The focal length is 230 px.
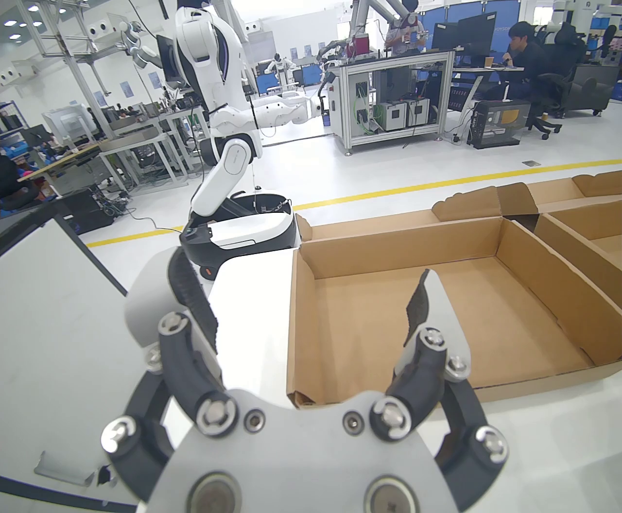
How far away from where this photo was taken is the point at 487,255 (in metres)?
0.350

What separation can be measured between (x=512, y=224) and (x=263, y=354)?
1.314 ft

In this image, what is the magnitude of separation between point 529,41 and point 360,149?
1993mm

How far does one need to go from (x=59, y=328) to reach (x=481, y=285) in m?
0.661

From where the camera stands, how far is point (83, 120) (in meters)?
2.996

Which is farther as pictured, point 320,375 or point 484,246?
point 484,246

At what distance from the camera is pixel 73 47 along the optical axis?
2.898 m

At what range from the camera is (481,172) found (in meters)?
2.056

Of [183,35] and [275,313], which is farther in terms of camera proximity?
[183,35]

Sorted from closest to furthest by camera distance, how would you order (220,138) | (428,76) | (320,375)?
1. (320,375)
2. (220,138)
3. (428,76)

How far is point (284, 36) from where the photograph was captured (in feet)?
13.388

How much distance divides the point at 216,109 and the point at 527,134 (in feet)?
11.528

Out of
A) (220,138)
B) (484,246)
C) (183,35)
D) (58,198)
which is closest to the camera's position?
(484,246)

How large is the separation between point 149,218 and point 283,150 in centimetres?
199.4

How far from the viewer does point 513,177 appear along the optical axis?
193.1cm

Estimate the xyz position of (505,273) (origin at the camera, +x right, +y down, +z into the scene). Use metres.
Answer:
(0.296, 0.020, 0.327)

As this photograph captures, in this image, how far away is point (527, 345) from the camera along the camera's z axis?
24.5 centimetres

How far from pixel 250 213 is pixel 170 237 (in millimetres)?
1057

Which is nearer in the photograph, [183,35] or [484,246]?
[484,246]

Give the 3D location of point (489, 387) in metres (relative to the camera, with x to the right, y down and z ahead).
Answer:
(0.160, 0.110, 0.189)

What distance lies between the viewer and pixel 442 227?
1.107 feet

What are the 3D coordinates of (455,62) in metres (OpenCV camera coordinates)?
(1.751, -2.273, 2.489)

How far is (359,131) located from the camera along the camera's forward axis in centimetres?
283.6
